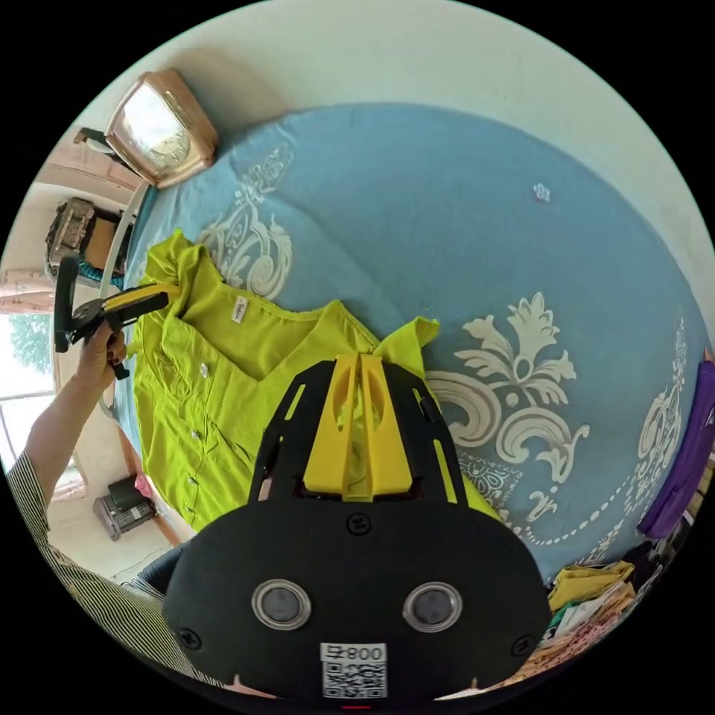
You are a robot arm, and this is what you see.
### Does the point at [448, 522] fall at a range of less than 8 centimeters from the camera?
Yes

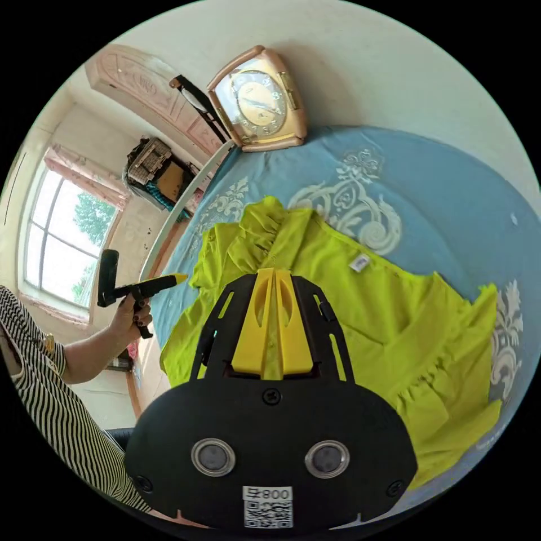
### Does the point at [363, 355] fall at a range of less than 8 centimeters from the camera?
No

